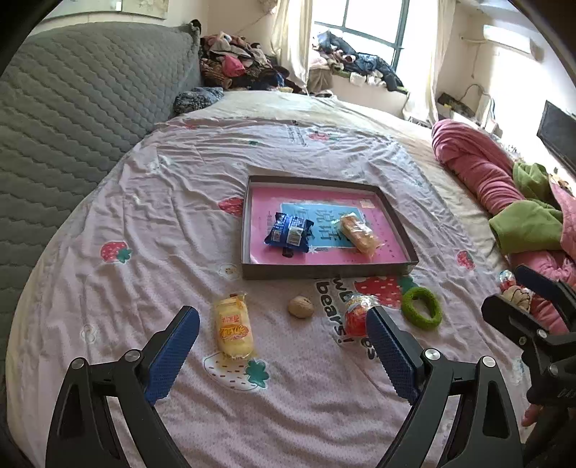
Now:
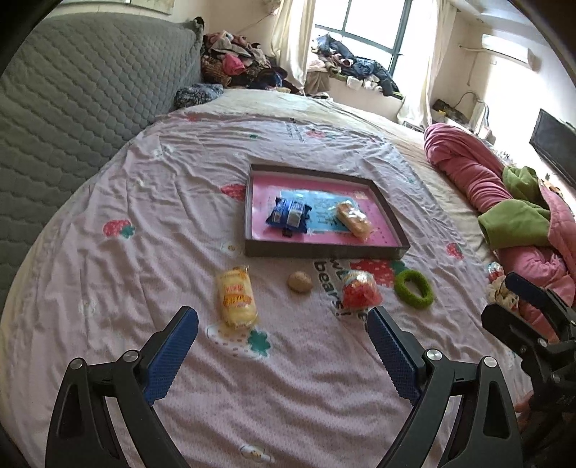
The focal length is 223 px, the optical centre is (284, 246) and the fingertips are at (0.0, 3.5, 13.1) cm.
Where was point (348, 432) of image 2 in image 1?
[344, 461]
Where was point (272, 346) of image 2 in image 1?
[271, 377]
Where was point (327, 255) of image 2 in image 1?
[330, 274]
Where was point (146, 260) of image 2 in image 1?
[143, 286]
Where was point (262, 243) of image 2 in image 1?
[261, 267]
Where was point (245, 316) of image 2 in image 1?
[241, 349]
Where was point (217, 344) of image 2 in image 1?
[215, 376]
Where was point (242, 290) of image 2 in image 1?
[238, 321]
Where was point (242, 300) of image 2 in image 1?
[238, 332]
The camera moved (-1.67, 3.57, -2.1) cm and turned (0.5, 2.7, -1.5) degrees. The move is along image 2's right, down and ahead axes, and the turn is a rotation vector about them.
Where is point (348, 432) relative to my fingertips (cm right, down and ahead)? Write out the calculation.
In image 1: (344, 461)
Lens distortion: too large to triangulate
Estimated depth ≈ 17.7 cm
Right of the camera ≈ 7.2 cm
Down from the camera ≈ 20.9 cm
Offset = (right, down, depth) − fingertips = (7.2, 20.9, 17.7) − (0.0, 3.5, 13.1) = (7.2, 17.4, 4.6) cm
Between the fingers? no
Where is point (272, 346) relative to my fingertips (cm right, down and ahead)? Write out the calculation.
In image 1: (271, 377)
Lens distortion: too large to triangulate
Estimated depth ≈ 25.3 cm
Right of the camera ≈ -1.5 cm
Down from the camera ≈ 12.2 cm
Offset = (right, down, depth) − fingertips = (-1.5, 12.2, 25.3) − (0.0, 3.5, 13.1) = (-1.5, 8.7, 12.2) cm
Between the fingers? no
